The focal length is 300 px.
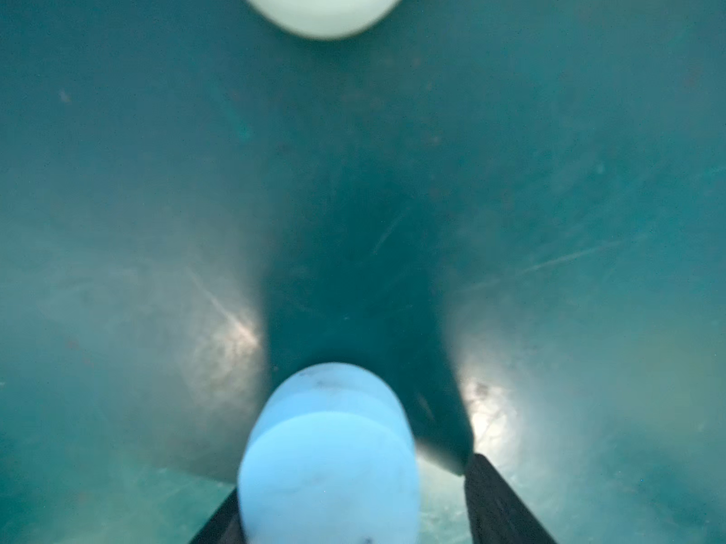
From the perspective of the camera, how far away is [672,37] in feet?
0.213

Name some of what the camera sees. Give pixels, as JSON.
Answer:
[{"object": "pale blue case", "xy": [327, 461]}]

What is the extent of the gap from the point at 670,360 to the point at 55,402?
171 millimetres

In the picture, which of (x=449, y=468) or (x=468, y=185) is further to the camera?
(x=449, y=468)

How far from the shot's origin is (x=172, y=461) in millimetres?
87

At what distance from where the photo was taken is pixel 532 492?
0.312 feet

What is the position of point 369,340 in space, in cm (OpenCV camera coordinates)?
(0.2, 1.7, 8.0)

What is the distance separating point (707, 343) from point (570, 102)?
0.075 metres

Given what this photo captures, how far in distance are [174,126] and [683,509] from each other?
0.612 ft

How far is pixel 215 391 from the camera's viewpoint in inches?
3.22

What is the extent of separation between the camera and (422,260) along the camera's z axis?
0.075 meters

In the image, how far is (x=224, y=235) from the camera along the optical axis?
0.072m

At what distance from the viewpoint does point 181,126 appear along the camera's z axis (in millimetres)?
65

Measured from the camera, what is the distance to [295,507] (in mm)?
62

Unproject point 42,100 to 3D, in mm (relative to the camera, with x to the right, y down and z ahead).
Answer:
(-63, -32, 63)

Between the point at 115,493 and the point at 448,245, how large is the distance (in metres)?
0.121

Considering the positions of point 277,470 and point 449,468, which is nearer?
point 277,470
